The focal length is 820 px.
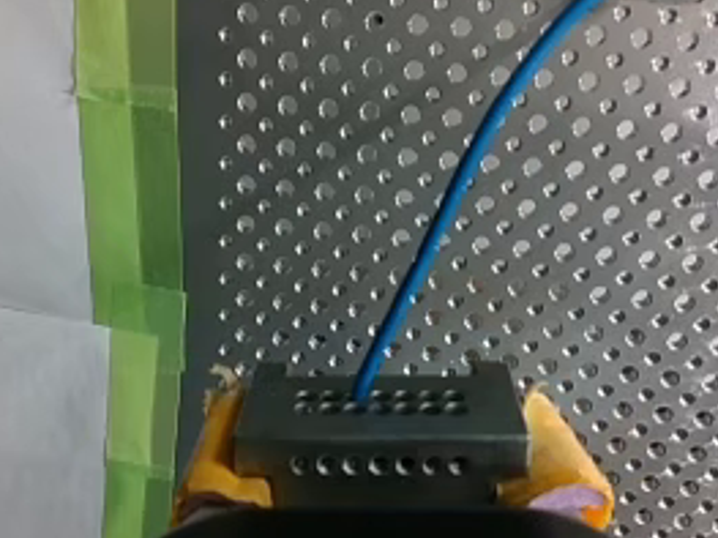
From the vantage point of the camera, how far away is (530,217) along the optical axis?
0.400 metres

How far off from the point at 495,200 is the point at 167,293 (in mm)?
177

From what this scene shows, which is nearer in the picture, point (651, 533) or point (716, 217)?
point (716, 217)

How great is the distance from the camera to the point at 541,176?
394 millimetres

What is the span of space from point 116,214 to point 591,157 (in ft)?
0.783

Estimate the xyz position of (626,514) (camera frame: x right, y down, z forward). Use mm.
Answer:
(144, 132, 436)

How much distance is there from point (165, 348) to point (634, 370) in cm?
24.7

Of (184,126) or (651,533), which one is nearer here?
(184,126)

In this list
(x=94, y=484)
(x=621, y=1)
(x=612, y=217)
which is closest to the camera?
(x=621, y=1)

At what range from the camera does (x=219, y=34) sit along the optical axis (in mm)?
397

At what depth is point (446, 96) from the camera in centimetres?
39.0

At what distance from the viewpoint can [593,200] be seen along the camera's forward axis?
1.293 ft

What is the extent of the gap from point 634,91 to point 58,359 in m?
0.330

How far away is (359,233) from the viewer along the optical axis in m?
0.413

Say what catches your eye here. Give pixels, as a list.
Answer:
- blue cable (468, 165)

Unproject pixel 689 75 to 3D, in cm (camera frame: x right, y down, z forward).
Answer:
(14.8, -8.7, 37.4)

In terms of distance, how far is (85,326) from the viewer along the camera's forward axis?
44.8cm

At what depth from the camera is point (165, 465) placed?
0.465 meters
